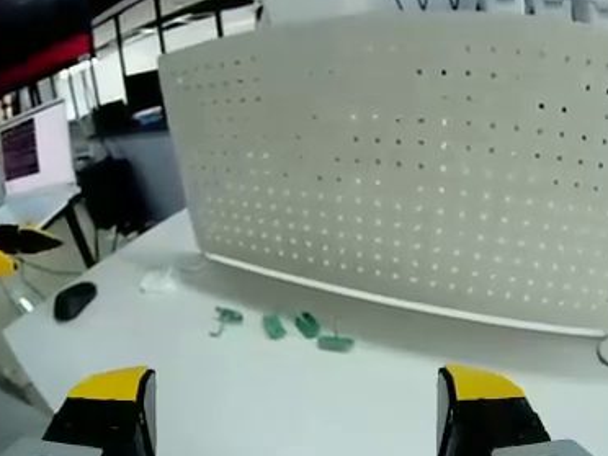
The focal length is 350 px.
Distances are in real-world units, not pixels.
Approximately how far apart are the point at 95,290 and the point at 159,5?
4794 millimetres

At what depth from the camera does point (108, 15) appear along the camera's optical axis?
13.488ft

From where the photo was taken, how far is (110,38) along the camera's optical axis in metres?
4.319

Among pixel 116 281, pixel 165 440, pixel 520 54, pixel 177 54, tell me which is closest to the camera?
pixel 520 54

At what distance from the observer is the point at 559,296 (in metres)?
0.341

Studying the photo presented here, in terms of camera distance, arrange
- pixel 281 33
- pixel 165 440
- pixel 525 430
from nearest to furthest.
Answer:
pixel 525 430
pixel 165 440
pixel 281 33

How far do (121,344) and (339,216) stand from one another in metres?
0.364

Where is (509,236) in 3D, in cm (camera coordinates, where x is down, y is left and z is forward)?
(1.2, -23.5, 34.7)

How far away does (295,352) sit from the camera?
414 mm

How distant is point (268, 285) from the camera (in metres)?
0.545

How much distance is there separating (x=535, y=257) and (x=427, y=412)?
0.700 feet

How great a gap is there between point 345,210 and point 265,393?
24.4 cm

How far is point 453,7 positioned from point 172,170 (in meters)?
2.483

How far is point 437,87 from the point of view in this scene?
313 mm

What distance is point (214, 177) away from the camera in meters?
0.526

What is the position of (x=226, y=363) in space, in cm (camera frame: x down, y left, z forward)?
(17.1, 9.6, 40.4)

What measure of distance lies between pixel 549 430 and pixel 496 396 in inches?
12.04

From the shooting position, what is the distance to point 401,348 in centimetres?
39.8

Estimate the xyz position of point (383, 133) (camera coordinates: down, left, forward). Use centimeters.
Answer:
(-10.4, -8.8, 36.7)

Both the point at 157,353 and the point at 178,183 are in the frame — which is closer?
the point at 157,353

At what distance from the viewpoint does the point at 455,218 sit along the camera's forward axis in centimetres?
37.1

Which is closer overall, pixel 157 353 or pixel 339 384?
pixel 339 384

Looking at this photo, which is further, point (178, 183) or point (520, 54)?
point (178, 183)
